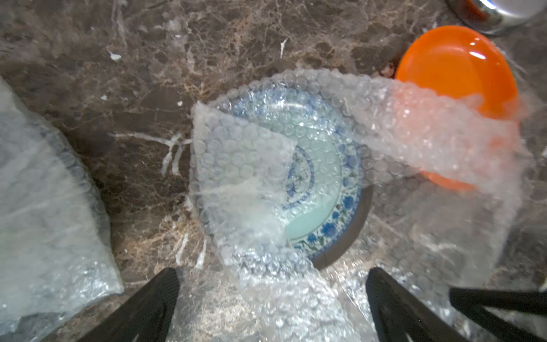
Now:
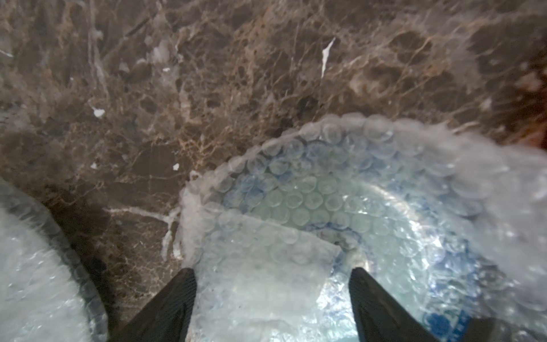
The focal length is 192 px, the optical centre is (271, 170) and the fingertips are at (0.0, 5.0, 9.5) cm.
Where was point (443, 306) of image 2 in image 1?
[349, 190]
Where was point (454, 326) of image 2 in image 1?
[355, 199]
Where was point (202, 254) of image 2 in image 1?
[208, 144]
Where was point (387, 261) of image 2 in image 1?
[318, 165]
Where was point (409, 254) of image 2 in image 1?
[331, 161]
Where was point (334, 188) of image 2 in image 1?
[289, 119]
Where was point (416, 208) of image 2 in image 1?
[332, 131]
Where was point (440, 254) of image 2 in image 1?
[345, 159]
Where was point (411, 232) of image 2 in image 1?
[331, 148]
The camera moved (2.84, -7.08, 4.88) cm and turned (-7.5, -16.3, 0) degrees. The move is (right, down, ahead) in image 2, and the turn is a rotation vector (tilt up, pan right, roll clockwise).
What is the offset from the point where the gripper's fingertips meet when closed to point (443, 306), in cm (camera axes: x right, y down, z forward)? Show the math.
Match in image 1: (349, 190)
Lens distortion: small
Without the rotation = (349, 190) rotated by (7.5, 16.3, 0) degrees = (423, 166)
Disparity in y = 166 - 306 = -140 px
Pixels from centre = 166 - 170 = -4 px
Depth = (focal length * move down - pixels from centre * move ahead) / disparity = (192 * (-7.08) - (-4) * 4.88) / (-140) = (-1359.36 - (-19.52)) / (-140) = -1339.84 / (-140) = 9.6 cm
Right of the camera ~ 8.6 cm
Down from the camera ~ 6.4 cm
From the fingertips = (right, down, depth) - fingertips = (8.6, 6.4, 9.6) - (0.0, 5.0, 9.5) = (8.6, 1.4, 0.1) cm
Between the fingers? no
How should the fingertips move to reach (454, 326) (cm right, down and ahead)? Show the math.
Match in image 1: (355, 199)
Lens distortion: small
Without the rotation = (355, 199) rotated by (7.5, 16.3, 0) degrees = (430, 177)
Disparity in y = 177 - 326 = -149 px
Pixels from centre = 177 - 170 = 7 px
Depth = (focal length * move down - pixels from centre * move ahead) / disparity = (192 * (-7.08) - 7 * 4.88) / (-149) = (-1359.36 - 34.16) / (-149) = -1393.52 / (-149) = 9.4 cm
Right of the camera ~ 9.1 cm
Down from the camera ~ 7.2 cm
From the fingertips = (right, down, depth) - fingertips = (9.1, 7.2, 9.4) - (0.0, 5.0, 9.5) = (9.1, 2.2, -0.1) cm
Between the fingers? no
